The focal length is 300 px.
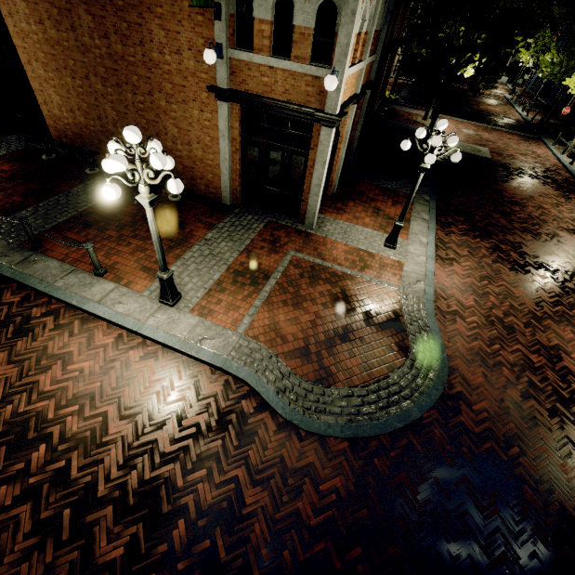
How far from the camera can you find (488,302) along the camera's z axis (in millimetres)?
8296

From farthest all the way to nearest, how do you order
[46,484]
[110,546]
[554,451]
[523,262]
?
[523,262]
[554,451]
[46,484]
[110,546]

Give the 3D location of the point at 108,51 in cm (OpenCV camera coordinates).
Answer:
(-508, -669, 838)

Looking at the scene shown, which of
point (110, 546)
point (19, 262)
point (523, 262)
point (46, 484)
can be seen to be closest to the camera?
point (110, 546)

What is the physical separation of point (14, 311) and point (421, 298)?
373 inches

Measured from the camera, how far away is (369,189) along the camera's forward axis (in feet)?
40.3

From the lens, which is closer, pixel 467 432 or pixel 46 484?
pixel 46 484

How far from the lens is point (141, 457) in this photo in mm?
4749

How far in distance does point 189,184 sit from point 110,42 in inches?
163

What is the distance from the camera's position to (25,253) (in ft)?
24.4

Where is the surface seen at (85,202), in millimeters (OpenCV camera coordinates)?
(-6244, -2624, 9244)

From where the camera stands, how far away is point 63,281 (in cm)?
691

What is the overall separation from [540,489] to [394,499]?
2628 mm

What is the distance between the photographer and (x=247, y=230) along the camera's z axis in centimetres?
917

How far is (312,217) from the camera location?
9297 millimetres

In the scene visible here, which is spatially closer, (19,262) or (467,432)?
(467,432)

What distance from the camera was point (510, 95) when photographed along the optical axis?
35272mm

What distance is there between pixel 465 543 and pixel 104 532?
202 inches

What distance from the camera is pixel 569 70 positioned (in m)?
21.4

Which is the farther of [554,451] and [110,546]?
[554,451]

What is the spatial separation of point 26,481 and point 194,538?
2.59 metres

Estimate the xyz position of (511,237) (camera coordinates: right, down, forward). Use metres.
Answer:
(8.42, -1.89, 11.06)

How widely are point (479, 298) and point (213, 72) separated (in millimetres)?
9499
